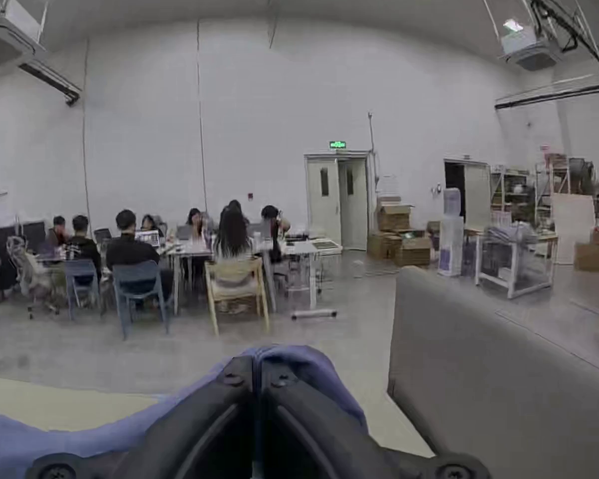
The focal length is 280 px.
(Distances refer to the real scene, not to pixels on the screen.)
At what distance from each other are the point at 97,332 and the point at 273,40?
240.95 inches

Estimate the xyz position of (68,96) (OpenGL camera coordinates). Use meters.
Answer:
(-4.500, 2.983, -3.912)

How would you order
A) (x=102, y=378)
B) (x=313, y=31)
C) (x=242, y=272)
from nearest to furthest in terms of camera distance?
(x=102, y=378), (x=242, y=272), (x=313, y=31)

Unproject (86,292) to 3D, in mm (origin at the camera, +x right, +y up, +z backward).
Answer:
(-2860, -718, -3061)

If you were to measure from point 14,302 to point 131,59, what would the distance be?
5.357 meters

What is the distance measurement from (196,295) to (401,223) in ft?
13.888

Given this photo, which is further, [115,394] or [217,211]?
[217,211]

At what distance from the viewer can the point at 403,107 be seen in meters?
6.085

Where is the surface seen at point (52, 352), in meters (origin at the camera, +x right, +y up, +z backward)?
(-2.340, -1.112, -1.864)

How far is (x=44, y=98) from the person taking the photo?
4058 millimetres

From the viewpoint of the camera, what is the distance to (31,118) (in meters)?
4.038

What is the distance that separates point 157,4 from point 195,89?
2.078 metres

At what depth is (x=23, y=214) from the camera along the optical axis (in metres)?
4.301

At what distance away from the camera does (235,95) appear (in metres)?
5.187

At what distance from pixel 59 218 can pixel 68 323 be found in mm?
2033

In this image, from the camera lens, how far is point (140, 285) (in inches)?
95.07

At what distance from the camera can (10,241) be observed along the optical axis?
2.287m

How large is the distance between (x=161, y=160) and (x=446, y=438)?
5811 millimetres

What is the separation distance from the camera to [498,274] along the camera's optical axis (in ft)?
11.557

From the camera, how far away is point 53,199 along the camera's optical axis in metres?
4.493

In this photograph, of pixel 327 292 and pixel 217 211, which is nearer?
pixel 327 292

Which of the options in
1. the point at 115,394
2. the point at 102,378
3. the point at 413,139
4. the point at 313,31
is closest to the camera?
the point at 115,394
